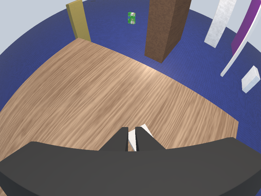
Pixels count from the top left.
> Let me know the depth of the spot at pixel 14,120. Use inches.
Estimated at 8.2 in.
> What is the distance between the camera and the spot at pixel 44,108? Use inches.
I'd estimate 9.0 in.
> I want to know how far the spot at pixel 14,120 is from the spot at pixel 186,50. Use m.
approx 1.845 m
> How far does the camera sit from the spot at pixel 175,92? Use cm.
I'd estimate 25.4 cm.
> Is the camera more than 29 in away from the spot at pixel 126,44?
Yes.
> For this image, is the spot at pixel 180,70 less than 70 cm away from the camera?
No.
